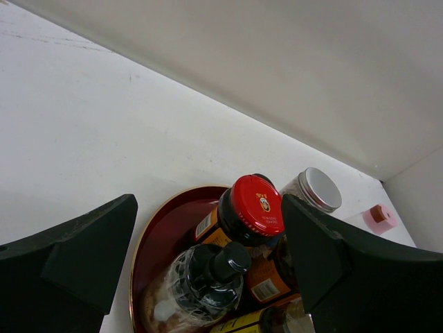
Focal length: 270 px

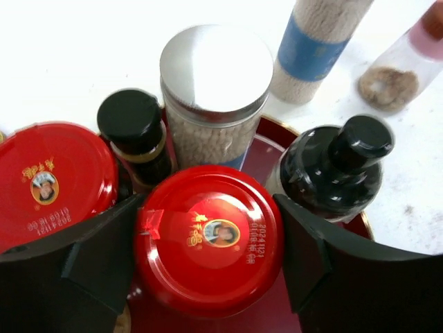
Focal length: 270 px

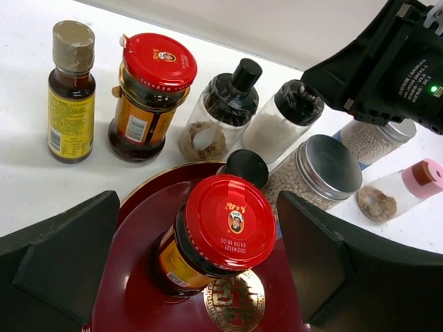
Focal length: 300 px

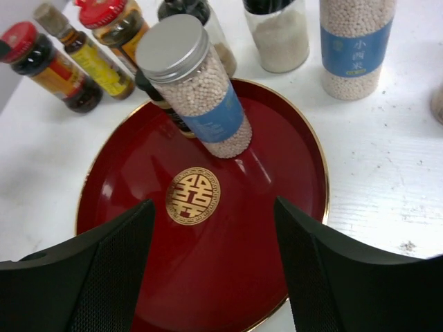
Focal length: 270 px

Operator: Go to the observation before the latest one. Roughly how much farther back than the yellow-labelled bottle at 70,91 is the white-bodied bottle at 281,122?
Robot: about 137mm
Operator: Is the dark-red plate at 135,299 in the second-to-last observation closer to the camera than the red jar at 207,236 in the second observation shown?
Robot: no
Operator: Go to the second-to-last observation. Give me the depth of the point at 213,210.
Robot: about 196mm
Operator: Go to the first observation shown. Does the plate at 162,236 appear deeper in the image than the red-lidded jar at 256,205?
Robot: yes
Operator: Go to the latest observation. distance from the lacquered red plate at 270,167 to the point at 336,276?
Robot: about 234mm
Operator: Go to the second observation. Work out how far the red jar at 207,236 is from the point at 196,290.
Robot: about 21mm
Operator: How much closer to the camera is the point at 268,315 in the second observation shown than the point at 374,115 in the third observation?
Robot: 50mm
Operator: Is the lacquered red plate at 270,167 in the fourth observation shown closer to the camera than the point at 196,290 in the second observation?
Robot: no
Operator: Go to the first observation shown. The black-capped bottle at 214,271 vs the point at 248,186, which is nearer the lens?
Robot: the black-capped bottle at 214,271
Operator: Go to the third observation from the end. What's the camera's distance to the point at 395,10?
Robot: about 383mm
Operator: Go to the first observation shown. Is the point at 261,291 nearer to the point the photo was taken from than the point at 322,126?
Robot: yes
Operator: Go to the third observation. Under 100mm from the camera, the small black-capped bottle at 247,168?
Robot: no
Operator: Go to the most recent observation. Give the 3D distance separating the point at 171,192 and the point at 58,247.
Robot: about 247mm
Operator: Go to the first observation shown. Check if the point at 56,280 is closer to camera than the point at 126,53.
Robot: yes
